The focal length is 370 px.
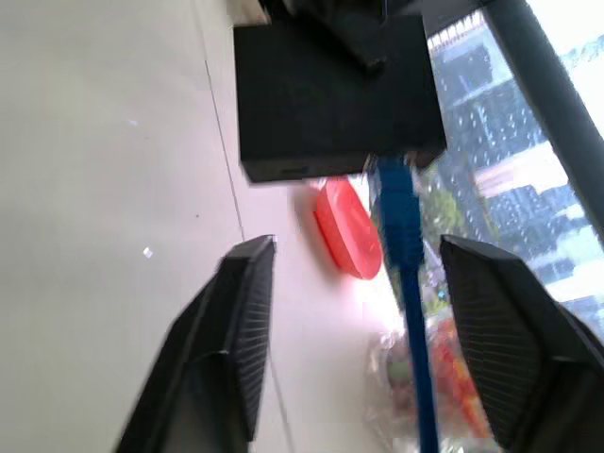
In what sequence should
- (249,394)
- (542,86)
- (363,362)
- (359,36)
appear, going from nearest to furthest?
(249,394), (359,36), (363,362), (542,86)

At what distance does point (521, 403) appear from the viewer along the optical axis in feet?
0.211

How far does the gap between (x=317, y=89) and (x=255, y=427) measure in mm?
96

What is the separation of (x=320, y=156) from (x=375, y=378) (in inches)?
14.24

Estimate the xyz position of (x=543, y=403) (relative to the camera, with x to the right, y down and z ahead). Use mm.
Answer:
(40, 29, 60)

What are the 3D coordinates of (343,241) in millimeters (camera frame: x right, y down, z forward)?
(58, 19, 468)

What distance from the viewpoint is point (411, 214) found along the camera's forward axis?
0.097m

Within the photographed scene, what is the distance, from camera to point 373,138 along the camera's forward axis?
11.8cm

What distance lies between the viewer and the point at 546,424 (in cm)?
6.1

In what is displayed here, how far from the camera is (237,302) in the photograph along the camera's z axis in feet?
0.222

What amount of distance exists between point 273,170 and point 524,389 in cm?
9.3

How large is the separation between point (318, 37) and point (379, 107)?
0.030m

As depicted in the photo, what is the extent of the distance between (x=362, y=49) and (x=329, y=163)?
37mm

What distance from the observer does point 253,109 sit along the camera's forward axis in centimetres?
12.5

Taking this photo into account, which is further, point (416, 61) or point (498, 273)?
point (416, 61)

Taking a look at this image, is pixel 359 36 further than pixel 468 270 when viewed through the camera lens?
Yes

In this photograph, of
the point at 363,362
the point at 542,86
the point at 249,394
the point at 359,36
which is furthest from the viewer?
the point at 542,86

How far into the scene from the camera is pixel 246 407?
0.068 metres

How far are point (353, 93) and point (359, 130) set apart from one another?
12 mm

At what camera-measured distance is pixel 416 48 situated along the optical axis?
0.408 ft

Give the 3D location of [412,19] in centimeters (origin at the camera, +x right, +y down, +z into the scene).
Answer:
(3.9, -7.1, 12.6)

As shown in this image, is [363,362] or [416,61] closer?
[416,61]

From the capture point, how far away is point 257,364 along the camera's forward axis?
74 mm
